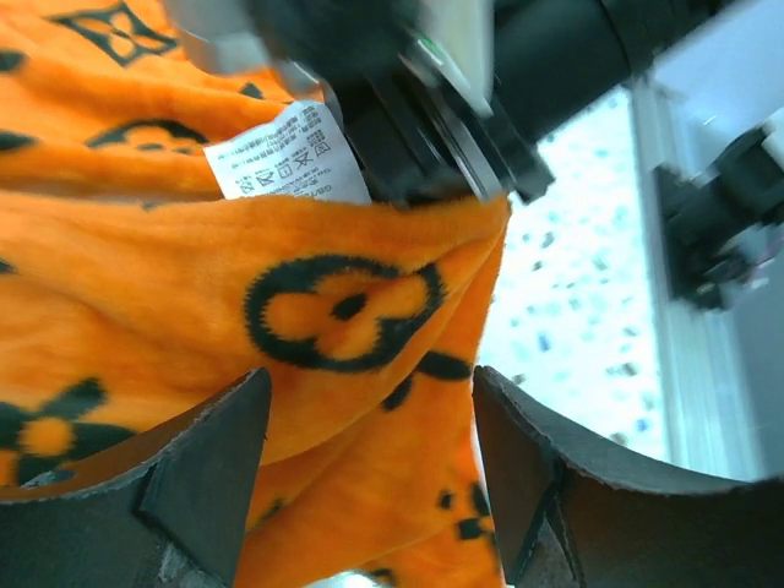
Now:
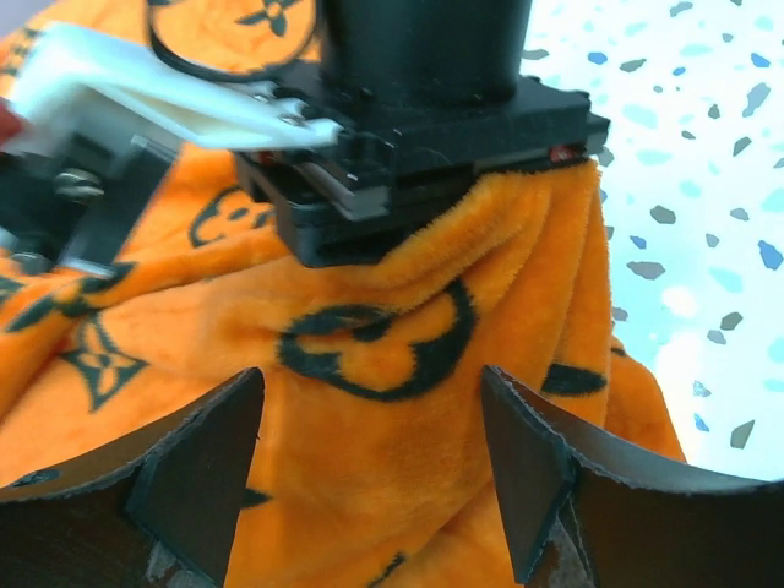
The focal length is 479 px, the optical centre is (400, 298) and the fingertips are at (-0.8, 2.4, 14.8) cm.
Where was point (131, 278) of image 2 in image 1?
[24, 156]
